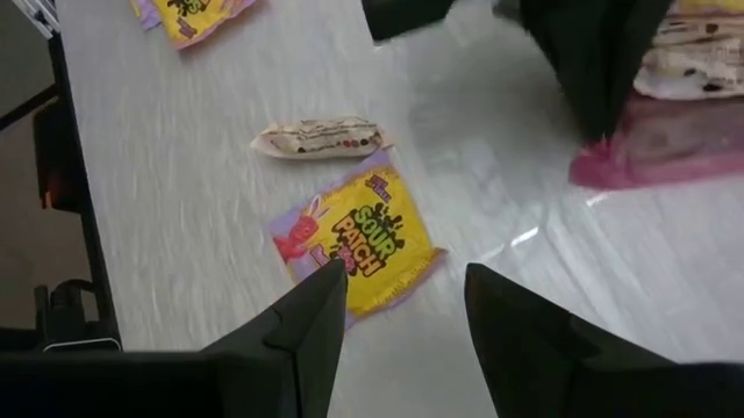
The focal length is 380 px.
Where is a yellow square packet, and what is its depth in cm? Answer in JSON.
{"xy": [357, 225], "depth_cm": 20.3}
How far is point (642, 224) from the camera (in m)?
0.176
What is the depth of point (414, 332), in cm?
19.0
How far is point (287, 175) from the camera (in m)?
0.231
